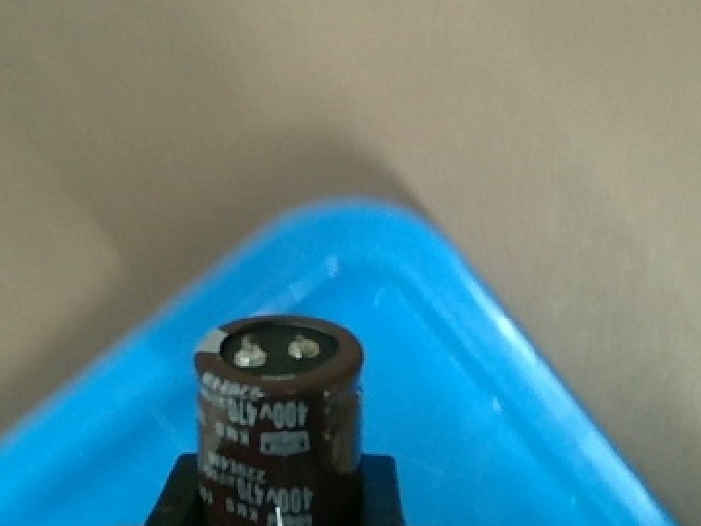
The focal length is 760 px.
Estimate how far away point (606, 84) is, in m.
0.217
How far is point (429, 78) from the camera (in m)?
0.221
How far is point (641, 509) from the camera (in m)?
0.216
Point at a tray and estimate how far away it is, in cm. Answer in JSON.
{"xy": [518, 427], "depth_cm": 23.5}
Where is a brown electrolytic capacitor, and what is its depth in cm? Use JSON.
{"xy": [271, 493], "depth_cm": 12.8}
